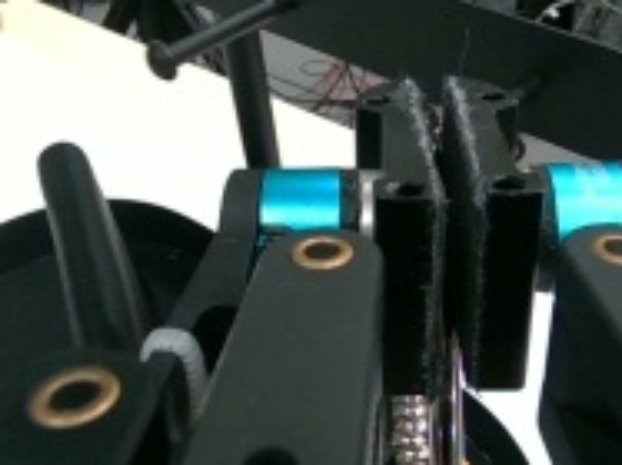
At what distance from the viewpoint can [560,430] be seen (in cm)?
8.0

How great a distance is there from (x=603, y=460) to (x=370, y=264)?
31mm

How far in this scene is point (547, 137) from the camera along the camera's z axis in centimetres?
14.4

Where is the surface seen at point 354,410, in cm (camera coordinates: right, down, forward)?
(0.3, 1.4, 5.6)

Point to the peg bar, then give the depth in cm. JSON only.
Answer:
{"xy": [384, 18], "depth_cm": 16.0}

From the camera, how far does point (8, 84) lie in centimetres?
52.2

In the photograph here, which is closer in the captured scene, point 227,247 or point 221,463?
point 221,463

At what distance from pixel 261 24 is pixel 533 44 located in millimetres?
65

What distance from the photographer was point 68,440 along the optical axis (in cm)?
5.7

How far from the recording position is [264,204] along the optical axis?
0.304 ft

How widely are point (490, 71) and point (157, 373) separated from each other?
10.9 cm

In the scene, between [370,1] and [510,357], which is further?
[370,1]

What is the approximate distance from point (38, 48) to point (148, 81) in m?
0.124

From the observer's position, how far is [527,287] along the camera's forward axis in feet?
0.286

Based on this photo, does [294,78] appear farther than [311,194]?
Yes

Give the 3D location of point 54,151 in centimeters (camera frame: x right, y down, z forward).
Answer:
(-9.7, -3.2, 28.3)

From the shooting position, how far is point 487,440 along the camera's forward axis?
26.4 centimetres

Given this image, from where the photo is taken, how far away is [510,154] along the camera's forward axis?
0.089m
